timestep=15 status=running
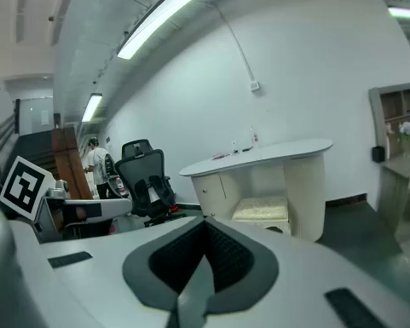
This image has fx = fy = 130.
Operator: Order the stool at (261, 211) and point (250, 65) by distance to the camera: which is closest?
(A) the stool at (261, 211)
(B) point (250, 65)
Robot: (A)
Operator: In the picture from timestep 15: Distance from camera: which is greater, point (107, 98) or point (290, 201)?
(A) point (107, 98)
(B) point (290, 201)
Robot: (A)
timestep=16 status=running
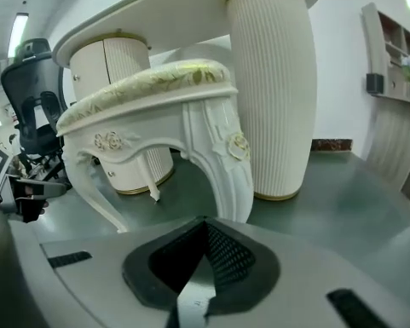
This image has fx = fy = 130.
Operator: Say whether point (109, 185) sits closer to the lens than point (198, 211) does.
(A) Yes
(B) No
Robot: (B)
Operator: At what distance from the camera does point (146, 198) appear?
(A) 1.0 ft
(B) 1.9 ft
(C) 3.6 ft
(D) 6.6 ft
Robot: (B)
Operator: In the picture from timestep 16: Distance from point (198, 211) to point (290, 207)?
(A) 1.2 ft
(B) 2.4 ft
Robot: (A)
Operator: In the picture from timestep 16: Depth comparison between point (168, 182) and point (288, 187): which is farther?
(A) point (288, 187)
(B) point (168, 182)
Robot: (B)
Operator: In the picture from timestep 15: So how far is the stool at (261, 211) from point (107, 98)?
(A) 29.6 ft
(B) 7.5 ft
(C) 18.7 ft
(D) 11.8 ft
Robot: (D)
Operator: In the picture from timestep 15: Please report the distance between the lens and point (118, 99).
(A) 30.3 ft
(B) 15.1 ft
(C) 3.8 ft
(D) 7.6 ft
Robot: (D)
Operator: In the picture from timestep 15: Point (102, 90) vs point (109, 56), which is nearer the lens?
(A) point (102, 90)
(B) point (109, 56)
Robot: (B)
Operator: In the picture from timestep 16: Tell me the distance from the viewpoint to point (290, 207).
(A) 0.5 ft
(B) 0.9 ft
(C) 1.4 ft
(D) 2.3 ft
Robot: (C)
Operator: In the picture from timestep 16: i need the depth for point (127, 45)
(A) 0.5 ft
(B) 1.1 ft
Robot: (B)
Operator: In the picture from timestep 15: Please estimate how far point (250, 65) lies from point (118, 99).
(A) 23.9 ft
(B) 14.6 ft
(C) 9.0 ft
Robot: (C)
